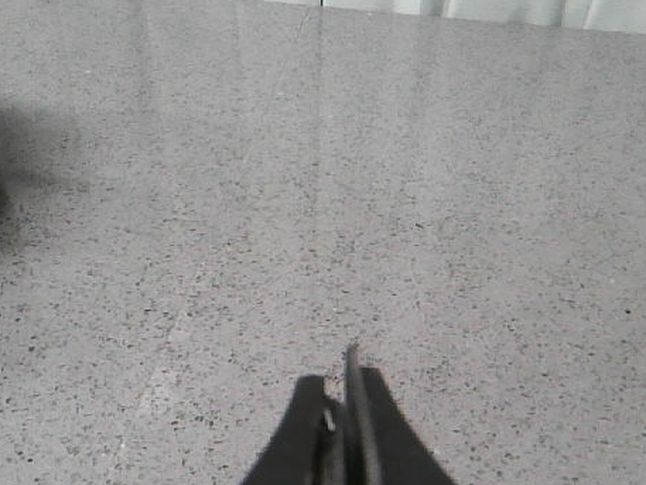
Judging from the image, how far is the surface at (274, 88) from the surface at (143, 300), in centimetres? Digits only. 25.9
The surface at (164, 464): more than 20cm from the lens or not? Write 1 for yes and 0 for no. 1
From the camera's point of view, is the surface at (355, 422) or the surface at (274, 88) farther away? surface at (274, 88)
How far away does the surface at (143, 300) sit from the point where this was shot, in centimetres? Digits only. 36.8
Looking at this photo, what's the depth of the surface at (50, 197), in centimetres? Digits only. 43.7
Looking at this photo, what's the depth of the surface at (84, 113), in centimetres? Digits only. 52.1
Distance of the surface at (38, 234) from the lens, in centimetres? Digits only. 40.8
